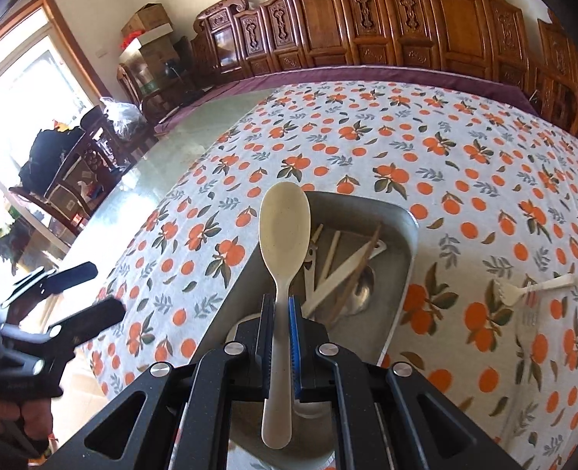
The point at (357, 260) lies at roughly 7.7 in from the camera.
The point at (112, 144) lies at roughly 42.1 in from the camera.
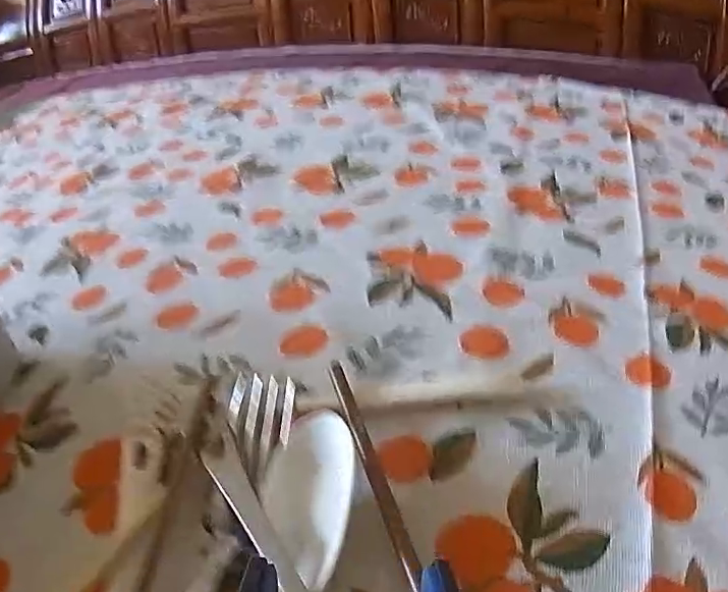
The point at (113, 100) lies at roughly 26.3 in from the camera.
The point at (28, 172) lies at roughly 20.1 in from the camera.
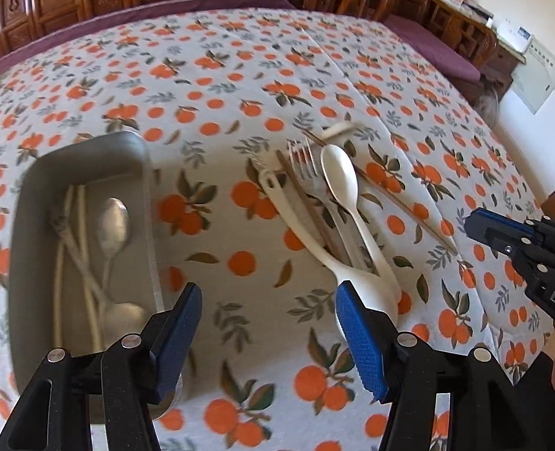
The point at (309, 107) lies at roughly 12.4 in from the camera.
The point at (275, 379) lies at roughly 6.8 in from the camera.
